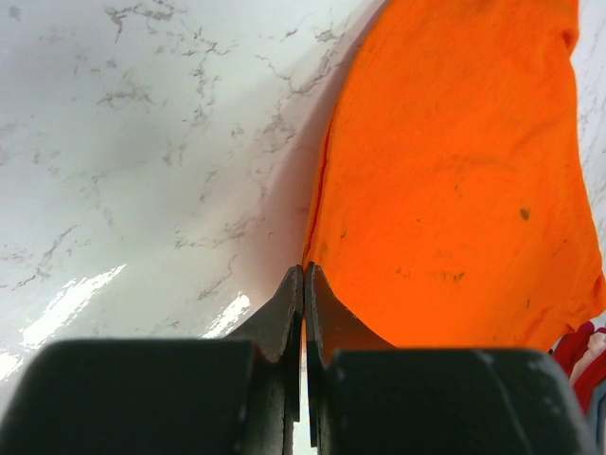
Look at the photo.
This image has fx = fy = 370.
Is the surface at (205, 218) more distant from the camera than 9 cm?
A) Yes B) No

A

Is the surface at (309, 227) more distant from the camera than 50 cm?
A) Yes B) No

B

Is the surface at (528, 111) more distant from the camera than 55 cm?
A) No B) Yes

A

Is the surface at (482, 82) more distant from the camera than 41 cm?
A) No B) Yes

A

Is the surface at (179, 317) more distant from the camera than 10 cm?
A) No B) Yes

B

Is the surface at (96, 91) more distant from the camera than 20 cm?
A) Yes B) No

B

